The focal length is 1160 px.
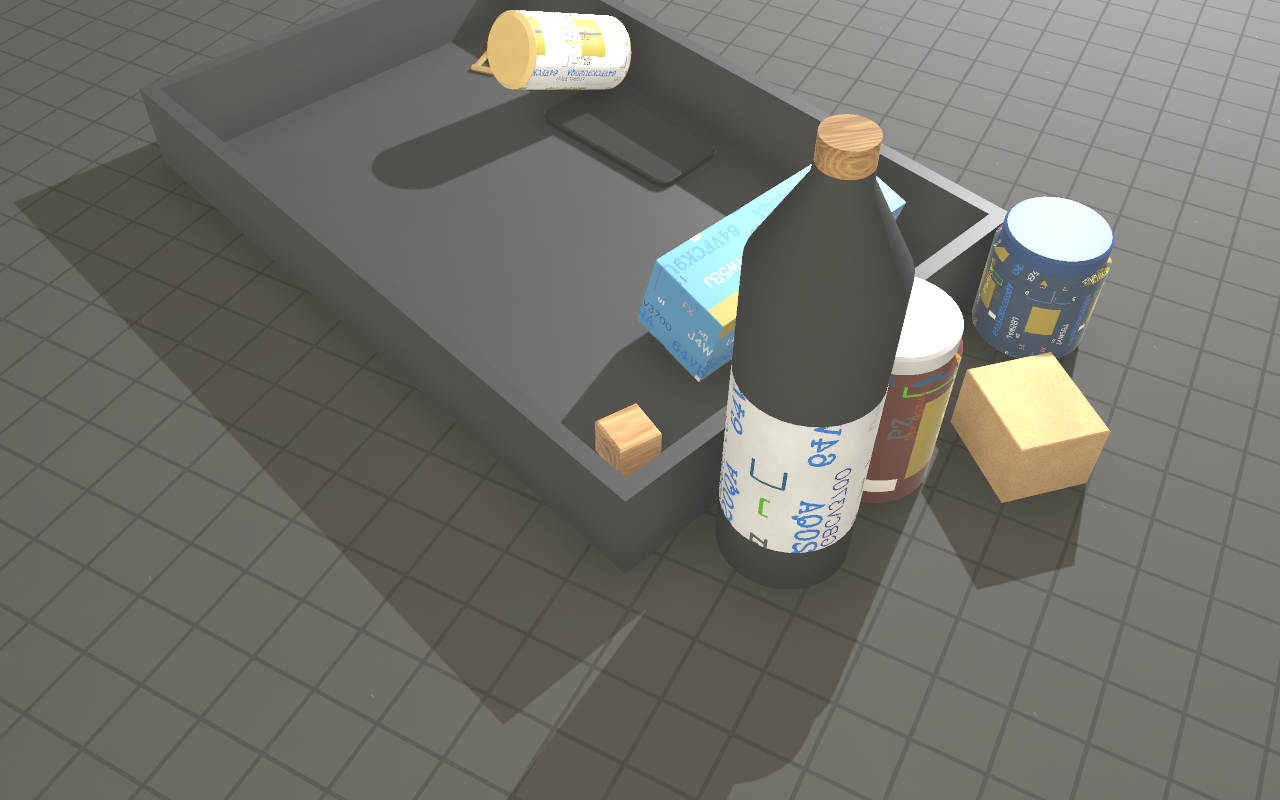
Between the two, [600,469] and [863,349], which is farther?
[600,469]

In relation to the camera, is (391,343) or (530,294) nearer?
(391,343)

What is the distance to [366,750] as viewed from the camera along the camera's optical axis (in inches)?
25.96

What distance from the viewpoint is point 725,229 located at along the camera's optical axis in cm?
84.1

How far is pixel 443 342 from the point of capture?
30.59 inches

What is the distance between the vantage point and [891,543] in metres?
0.761

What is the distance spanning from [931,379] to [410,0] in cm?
67.9

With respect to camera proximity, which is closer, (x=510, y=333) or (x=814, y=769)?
(x=814, y=769)

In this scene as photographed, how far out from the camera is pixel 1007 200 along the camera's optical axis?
1.011 meters

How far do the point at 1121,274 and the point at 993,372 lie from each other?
23.2cm

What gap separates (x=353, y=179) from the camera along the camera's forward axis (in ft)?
3.333

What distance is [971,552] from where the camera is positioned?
757mm

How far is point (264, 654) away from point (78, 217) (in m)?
0.484

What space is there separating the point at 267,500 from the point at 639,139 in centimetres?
47.4

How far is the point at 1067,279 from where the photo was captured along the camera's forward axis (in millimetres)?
816

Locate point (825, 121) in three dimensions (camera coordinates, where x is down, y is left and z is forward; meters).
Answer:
(-0.130, -0.087, 0.543)

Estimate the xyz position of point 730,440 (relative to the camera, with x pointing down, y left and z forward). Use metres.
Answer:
(0.024, -0.053, 0.678)
